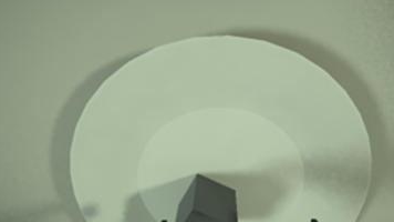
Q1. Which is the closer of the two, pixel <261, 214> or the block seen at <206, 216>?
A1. The block seen at <206, 216>.

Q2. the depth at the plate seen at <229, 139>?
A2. Around 0.200 m.

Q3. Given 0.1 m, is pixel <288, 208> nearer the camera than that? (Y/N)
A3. N.

